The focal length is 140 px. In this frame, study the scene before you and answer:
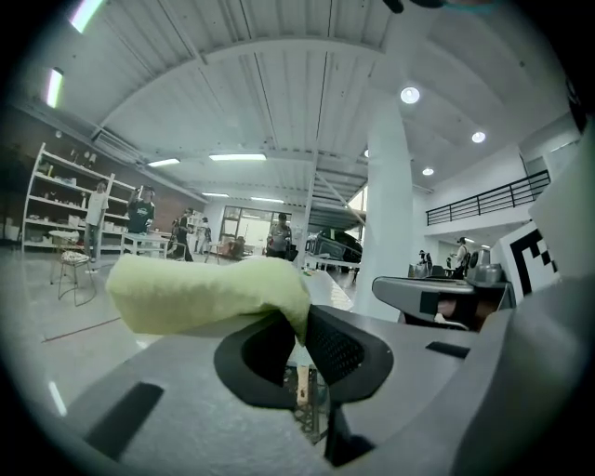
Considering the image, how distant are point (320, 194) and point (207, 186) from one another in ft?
14.827

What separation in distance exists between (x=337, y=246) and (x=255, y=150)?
277.7 cm

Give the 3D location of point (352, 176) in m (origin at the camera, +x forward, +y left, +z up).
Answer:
(1.314, -0.573, 0.605)

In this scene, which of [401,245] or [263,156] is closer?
[401,245]

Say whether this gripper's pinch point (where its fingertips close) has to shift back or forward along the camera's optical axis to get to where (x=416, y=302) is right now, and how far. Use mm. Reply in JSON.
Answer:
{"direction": "back", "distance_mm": 23}

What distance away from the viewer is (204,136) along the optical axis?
218.8cm

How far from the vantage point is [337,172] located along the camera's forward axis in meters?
1.313

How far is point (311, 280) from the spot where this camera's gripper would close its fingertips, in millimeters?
1961

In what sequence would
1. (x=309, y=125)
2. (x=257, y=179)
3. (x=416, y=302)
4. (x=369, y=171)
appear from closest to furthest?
(x=416, y=302) < (x=369, y=171) < (x=309, y=125) < (x=257, y=179)

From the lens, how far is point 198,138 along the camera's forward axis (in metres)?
2.255

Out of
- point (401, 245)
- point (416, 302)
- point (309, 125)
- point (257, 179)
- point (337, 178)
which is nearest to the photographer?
point (416, 302)

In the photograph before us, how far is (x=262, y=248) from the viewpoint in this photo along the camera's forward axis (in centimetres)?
463.5

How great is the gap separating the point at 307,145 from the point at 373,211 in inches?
85.86

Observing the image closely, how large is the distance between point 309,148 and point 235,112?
1.460 metres

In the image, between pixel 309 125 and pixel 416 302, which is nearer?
pixel 416 302

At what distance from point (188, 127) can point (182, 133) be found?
27.9 centimetres

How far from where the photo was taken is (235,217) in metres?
4.639

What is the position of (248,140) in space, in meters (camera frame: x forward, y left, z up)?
(2.384, 0.948, 1.868)

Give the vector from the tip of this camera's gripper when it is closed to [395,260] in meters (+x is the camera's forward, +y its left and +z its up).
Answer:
(0.651, -0.608, -0.107)

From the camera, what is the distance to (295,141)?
2.327 meters

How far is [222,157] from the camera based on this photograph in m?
2.367

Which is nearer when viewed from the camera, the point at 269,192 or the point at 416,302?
the point at 416,302

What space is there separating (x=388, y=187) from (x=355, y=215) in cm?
32.1

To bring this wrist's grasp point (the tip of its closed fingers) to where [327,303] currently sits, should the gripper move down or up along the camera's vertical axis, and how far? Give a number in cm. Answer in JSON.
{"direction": "down", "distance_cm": 58.0}

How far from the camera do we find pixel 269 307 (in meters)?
0.089

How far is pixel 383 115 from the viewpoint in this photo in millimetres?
854

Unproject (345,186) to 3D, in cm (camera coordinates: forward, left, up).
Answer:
(158.1, -58.4, 58.7)
